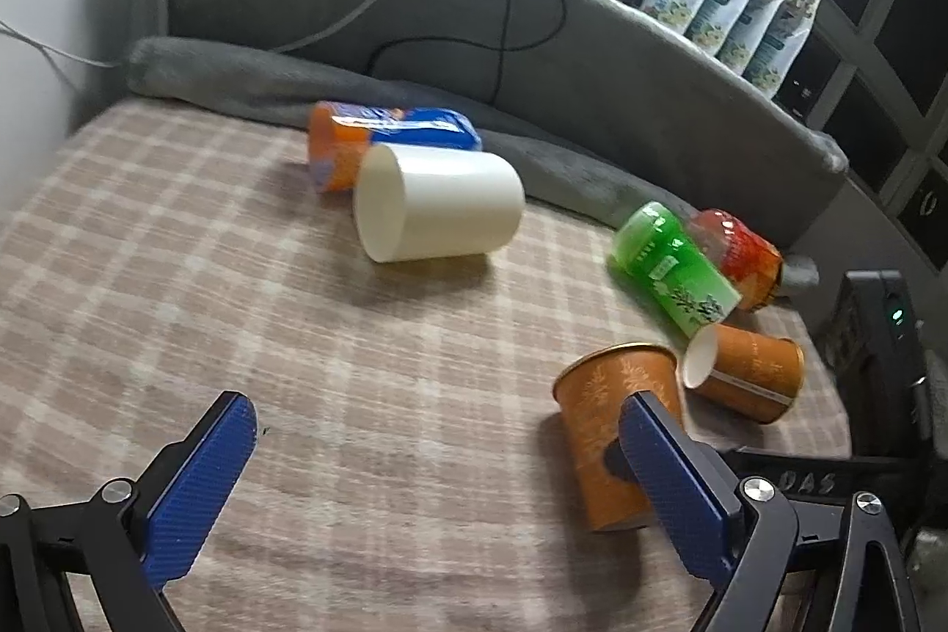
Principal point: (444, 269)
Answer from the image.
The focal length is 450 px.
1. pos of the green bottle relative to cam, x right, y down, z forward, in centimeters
[17.5, -1.3, 34.3]
